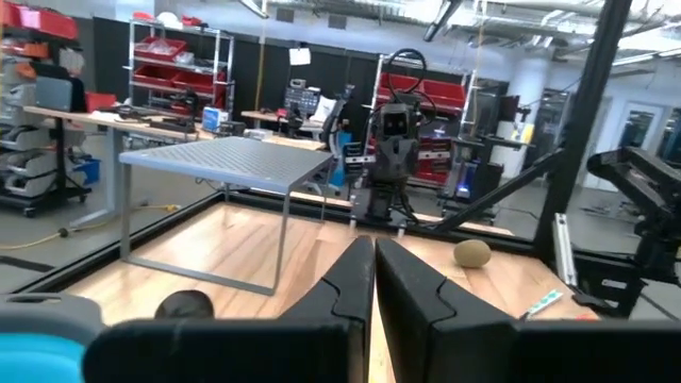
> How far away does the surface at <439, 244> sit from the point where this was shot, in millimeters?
Approximately 740mm.
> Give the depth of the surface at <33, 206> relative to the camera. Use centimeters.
Approximately 242.0cm.
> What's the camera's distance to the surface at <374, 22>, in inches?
Approximately 171.2in.
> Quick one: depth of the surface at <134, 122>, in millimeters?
Approximately 2140mm.
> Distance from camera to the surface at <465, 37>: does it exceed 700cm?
No.
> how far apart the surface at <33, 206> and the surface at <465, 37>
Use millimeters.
Approximately 4753mm.
